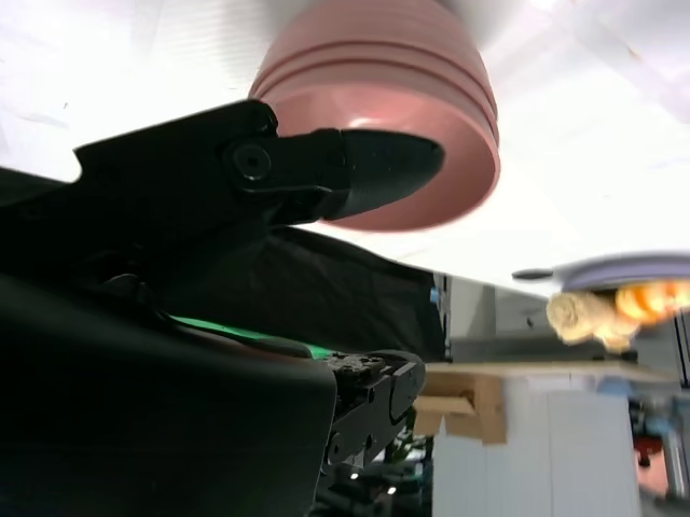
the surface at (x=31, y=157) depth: 0.40 m
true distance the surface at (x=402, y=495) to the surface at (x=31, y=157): 4.92 m
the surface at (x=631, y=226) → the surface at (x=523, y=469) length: 1.79 m
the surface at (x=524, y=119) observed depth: 0.28 m
